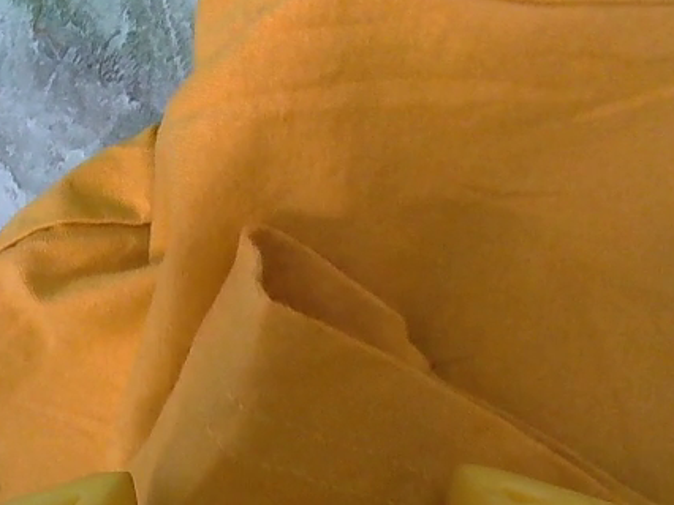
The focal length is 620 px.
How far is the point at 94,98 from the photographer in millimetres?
155

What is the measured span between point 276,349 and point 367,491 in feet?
0.083

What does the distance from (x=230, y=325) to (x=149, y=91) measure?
83 mm

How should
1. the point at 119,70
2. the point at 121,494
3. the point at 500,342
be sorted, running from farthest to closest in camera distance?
the point at 119,70 → the point at 500,342 → the point at 121,494

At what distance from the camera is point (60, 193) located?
130 mm

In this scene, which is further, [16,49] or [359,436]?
[16,49]

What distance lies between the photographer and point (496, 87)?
0.325ft

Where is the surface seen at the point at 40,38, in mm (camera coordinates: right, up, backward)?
(-82, 59, -165)

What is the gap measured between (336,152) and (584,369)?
5.3cm

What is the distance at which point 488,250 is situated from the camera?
10.7 cm

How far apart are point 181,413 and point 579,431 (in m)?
0.064

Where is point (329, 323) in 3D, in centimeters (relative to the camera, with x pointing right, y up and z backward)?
(-0.1, -1.1, -9.7)

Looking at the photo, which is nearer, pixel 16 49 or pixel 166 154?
pixel 166 154

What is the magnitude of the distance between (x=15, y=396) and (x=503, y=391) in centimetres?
10.7

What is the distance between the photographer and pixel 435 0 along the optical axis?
0.092 m

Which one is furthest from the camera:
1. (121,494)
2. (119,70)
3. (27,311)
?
(119,70)

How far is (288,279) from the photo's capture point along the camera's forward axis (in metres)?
0.097

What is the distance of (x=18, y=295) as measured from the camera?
0.413 feet

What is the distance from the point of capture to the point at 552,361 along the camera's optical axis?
0.104 metres

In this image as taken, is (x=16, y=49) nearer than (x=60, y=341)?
No

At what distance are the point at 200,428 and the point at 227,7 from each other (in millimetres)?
73

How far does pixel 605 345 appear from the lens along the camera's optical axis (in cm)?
10.3

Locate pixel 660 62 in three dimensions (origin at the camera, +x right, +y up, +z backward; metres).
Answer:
(0.050, 0.029, -0.100)
